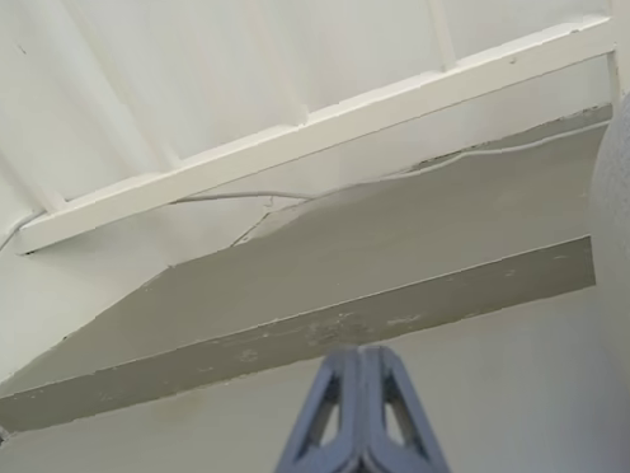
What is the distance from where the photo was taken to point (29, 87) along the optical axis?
0.908m

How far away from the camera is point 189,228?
42.61 inches

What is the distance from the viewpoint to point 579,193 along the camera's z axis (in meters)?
0.773

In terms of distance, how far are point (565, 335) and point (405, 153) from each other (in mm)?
435

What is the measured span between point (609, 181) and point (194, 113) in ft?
2.506

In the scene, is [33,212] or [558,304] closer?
[558,304]

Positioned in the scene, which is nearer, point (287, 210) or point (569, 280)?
point (569, 280)

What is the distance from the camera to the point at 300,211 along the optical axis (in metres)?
1.051

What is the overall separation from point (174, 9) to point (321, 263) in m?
0.449

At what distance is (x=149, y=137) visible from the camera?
83.8 cm

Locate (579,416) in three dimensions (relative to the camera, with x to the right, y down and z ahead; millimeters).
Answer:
(261, 176, 584)

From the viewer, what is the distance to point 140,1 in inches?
38.57

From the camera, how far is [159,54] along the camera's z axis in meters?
1.003

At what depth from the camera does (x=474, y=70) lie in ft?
2.458

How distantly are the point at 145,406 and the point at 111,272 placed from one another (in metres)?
0.247

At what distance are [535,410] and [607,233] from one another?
0.257 m

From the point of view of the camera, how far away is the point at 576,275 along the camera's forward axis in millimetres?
722

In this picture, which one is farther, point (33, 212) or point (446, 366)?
point (33, 212)

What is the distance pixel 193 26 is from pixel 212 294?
16.10 inches

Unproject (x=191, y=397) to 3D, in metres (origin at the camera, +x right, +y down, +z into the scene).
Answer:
(-0.173, 0.226, 0.858)

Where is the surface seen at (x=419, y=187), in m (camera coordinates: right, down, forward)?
(0.159, -0.071, 0.950)
